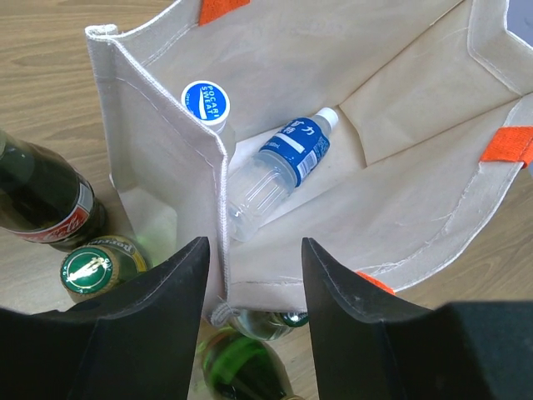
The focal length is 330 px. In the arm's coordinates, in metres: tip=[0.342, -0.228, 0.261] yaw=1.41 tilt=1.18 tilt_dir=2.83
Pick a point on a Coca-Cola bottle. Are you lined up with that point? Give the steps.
Coca-Cola bottle: at (51, 207)
Where the gripper would land if it went straight down: (191, 275)
Gap right in the image ≈ -0.104 m
Gap up in the image ≈ 0.029 m
Image right, in the arm's axes = (cos(yaw), sin(yaw)) = (cos(1.41), sin(1.41)) = (0.160, 0.987)
Image up, in the arm's axes = (-sin(yaw), cos(yaw)) = (-0.987, 0.160)
Move = gap right × image right + gap up × image up = -0.104 × (0.160, 0.987) + 0.029 × (-0.987, 0.160) = (-0.045, -0.098) m
New position = tip + move = (0.342, -0.228) + (-0.045, -0.098) = (0.297, -0.326) m
Distance to move = √((-0.045)² + (-0.098)²) = 0.108 m
Lined up (within 0.02 m)? 0.108 ≥ 0.02, so no
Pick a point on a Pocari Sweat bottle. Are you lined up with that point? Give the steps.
Pocari Sweat bottle: at (278, 168)
Where the gripper would land if it went straight down: (191, 275)
Gap right in the image ≈ 0.082 m
Gap up in the image ≈ 0.117 m
Image right, in the arm's axes = (cos(yaw), sin(yaw)) = (cos(1.41), sin(1.41)) = (0.160, 0.987)
Image up, in the arm's axes = (-sin(yaw), cos(yaw)) = (-0.987, 0.160)
Move = gap right × image right + gap up × image up = 0.082 × (0.160, 0.987) + 0.117 × (-0.987, 0.160) = (-0.102, 0.100) m
New position = tip + move = (0.342, -0.228) + (-0.102, 0.100) = (0.240, -0.128) m
Distance to move = √((-0.102)² + 0.100²) = 0.143 m
Lined up (within 0.02 m)? 0.143 ≥ 0.02, so no
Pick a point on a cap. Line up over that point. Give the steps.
Cap: at (89, 270)
Where the gripper would land if it went straight down: (191, 275)
Gap right in the image ≈ -0.075 m
Gap up in the image ≈ -0.009 m
Image right, in the arm's axes = (cos(yaw), sin(yaw)) = (cos(1.41), sin(1.41)) = (0.160, 0.987)
Image up, in the arm's axes = (-sin(yaw), cos(yaw)) = (-0.987, 0.160)
Move = gap right × image right + gap up × image up = -0.075 × (0.160, 0.987) + (-0.009) × (-0.987, 0.160) = (-0.003, -0.075) m
New position = tip + move = (0.342, -0.228) + (-0.003, -0.075) = (0.339, -0.303) m
Distance to move = √((-0.003)² + (-0.075)²) = 0.075 m
Lined up before the move (within 0.02 m)? 0.075 ≥ 0.02, so no
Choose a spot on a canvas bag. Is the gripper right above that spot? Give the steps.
Canvas bag: at (425, 79)
Where the gripper would land if it went straight down: (191, 275)
Gap right in the image ≈ 0.192 m
Gap up in the image ≈ 0.182 m
Image right, in the arm's axes = (cos(yaw), sin(yaw)) = (cos(1.41), sin(1.41)) = (0.160, 0.987)
Image up, in the arm's axes = (-sin(yaw), cos(yaw)) = (-0.987, 0.160)
Move = gap right × image right + gap up × image up = 0.192 × (0.160, 0.987) + 0.182 × (-0.987, 0.160) = (-0.149, 0.219) m
New position = tip + move = (0.342, -0.228) + (-0.149, 0.219) = (0.193, -0.009) m
Distance to move = √((-0.149)² + 0.219²) = 0.265 m
Lined up (within 0.02 m)? 0.265 ≥ 0.02, so no
